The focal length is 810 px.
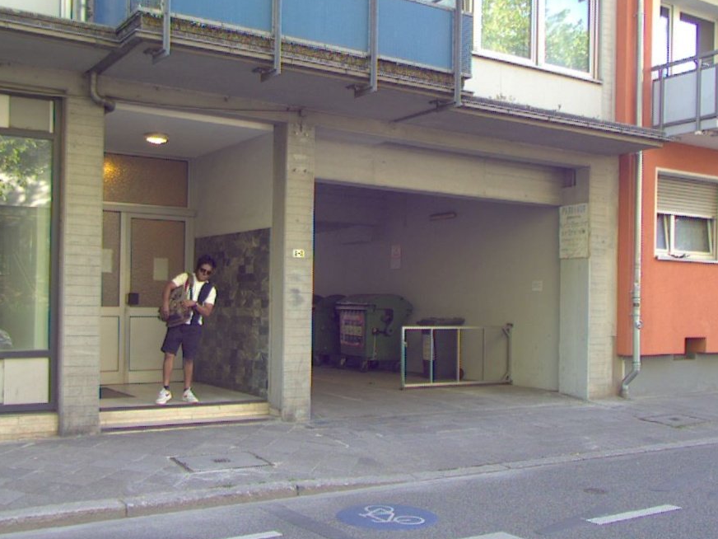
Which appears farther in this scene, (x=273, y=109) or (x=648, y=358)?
(x=648, y=358)

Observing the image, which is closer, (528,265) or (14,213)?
(14,213)

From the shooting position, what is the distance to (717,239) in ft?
47.6

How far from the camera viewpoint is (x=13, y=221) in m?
9.05

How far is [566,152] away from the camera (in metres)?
12.3

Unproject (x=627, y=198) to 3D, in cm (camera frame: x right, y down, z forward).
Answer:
(401, -103, 1277)

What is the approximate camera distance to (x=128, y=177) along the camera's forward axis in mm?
10880

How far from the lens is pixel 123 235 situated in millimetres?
10775

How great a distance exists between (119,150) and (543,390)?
6981mm

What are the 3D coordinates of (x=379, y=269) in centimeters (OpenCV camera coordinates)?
(38, 1, 1682)

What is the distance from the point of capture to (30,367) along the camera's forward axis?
7.80m

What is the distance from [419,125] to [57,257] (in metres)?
4.97

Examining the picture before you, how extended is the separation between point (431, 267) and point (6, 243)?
8.33 meters

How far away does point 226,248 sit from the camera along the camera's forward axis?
10383 millimetres

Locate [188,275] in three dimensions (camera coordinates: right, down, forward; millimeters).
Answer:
(-1946, 66, 9096)

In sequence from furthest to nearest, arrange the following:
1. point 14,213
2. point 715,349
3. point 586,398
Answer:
point 715,349 > point 586,398 > point 14,213

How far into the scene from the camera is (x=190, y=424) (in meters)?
8.55

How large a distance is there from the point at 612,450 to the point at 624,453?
0.15 meters

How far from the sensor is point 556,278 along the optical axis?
1290cm

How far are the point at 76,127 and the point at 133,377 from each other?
3.95 meters

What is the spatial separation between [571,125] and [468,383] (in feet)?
13.4

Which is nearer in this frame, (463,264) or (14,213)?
(14,213)

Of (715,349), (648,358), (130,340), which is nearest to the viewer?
(130,340)
